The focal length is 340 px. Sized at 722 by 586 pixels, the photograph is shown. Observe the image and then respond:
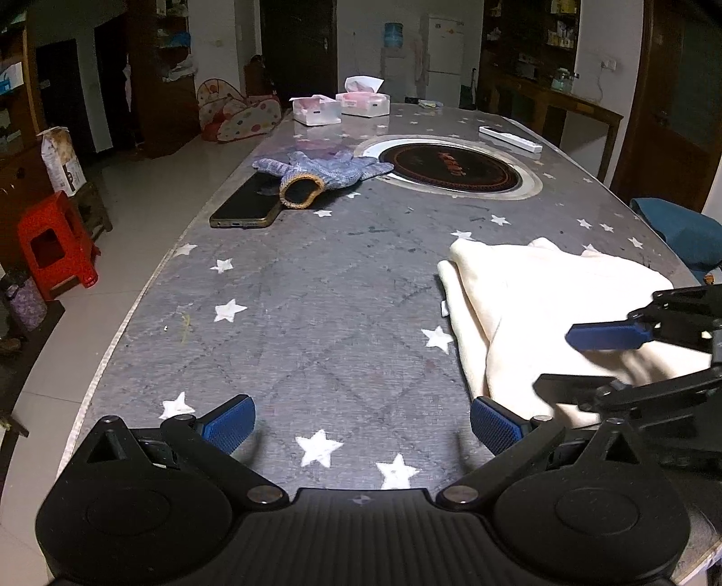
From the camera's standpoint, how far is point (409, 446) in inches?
6.80

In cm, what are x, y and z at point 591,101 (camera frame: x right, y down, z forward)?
(183.9, -173.8, 179.5)

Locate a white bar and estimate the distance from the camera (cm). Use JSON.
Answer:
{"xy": [510, 139], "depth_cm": 61.5}

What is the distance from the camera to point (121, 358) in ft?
0.687

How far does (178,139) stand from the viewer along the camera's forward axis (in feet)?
9.628

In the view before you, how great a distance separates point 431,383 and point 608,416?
10.9 cm

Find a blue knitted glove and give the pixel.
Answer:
[325,169]

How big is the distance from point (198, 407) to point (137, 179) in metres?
3.276

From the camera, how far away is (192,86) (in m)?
2.866

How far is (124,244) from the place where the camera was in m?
1.588

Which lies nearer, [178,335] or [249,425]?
[249,425]

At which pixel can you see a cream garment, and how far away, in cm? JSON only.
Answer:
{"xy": [541, 307], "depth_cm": 21.3}

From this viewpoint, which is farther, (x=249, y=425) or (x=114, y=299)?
(x=114, y=299)

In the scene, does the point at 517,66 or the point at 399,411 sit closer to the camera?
the point at 399,411

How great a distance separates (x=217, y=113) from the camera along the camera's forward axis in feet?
10.039

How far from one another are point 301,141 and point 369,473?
59.4 centimetres

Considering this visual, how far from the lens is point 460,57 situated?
3254 mm

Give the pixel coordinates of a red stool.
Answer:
(54, 243)

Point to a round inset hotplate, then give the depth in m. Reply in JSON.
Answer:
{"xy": [451, 169], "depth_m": 0.479}

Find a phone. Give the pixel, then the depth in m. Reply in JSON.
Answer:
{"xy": [246, 203], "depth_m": 0.358}

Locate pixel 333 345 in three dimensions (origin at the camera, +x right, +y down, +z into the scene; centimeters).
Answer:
(-2.0, 1.9, 22.3)

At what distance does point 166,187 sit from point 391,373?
2.693 m

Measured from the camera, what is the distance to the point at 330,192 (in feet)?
1.293
